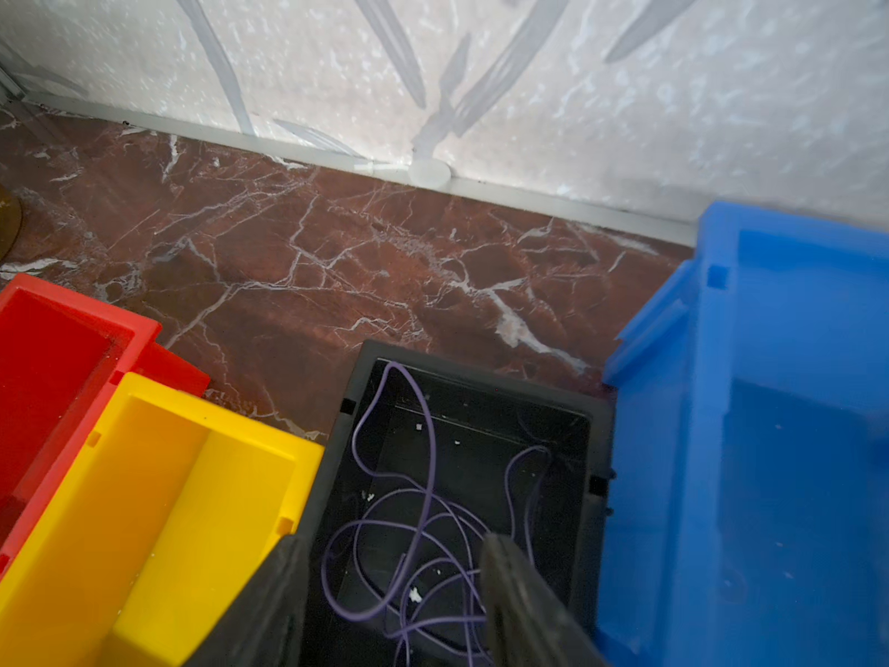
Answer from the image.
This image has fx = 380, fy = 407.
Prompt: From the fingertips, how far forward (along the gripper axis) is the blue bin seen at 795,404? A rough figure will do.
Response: 5 inches

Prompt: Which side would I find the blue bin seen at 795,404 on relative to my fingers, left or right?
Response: right

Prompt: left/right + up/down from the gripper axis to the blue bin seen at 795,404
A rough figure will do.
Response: right by 9 inches, down by 2 inches

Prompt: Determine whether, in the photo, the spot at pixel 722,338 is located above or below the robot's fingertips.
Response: above

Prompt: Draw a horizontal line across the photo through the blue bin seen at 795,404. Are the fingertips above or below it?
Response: below

